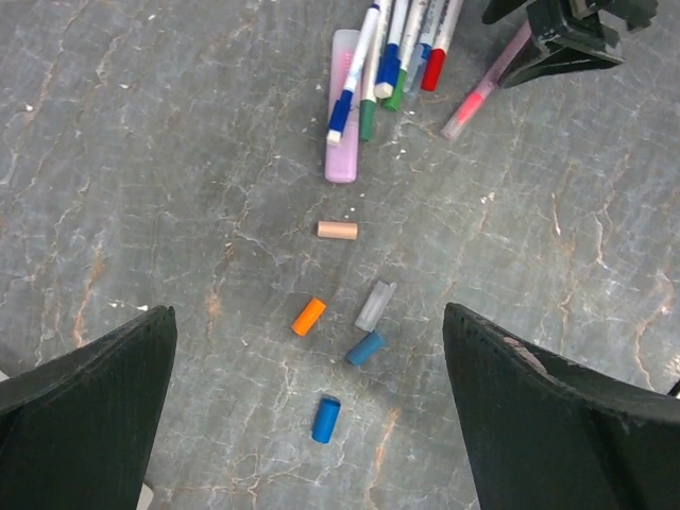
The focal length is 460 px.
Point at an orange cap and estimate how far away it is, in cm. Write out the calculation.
Pixel: (301, 326)
Endpoints: (296, 333), (320, 301)
Apparent size = √((320 - 296)² + (333 - 301)²) = 40 px
True size ≈ 3.1 cm
Depth = focal length · true size / apparent size = 460 · 3.1 / 40 = 35.6 cm
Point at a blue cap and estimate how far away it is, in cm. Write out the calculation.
Pixel: (329, 406)
Endpoints: (318, 441), (332, 397)
Apparent size = √((332 - 318)² + (441 - 397)²) = 46 px
True size ≈ 3.5 cm
Depth = focal length · true size / apparent size = 460 · 3.5 / 46 = 35.0 cm
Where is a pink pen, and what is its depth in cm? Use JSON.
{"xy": [470, 106], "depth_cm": 35.0}
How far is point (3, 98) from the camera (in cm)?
36.7
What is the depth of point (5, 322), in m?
0.37
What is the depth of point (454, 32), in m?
0.36
